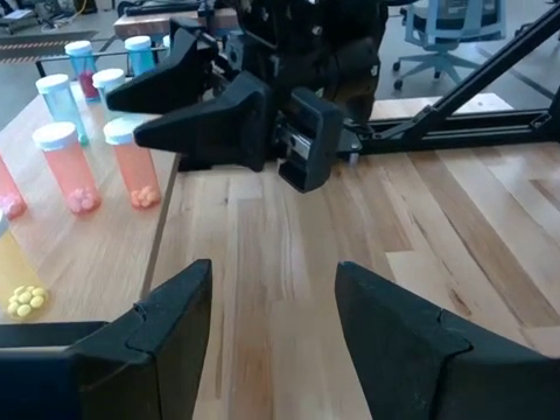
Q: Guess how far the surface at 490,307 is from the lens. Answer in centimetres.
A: 37.0 centimetres
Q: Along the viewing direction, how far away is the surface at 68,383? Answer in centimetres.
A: 3.3 centimetres
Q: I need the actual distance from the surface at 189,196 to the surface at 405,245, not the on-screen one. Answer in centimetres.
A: 28.2 centimetres
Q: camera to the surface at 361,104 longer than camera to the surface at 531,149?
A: No
